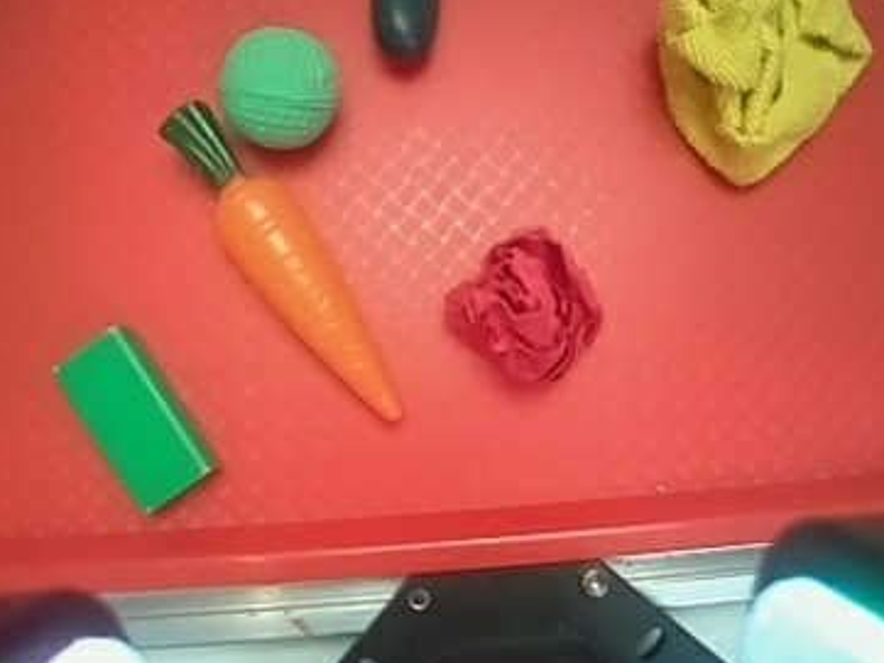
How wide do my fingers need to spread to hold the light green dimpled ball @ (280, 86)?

3.9 cm

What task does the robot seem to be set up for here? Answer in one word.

Picking

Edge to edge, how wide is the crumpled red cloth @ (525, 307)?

4.3 cm

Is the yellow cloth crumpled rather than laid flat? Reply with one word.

Yes

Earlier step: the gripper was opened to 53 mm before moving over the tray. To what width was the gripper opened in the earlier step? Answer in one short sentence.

The gripper was opened to 53 mm.

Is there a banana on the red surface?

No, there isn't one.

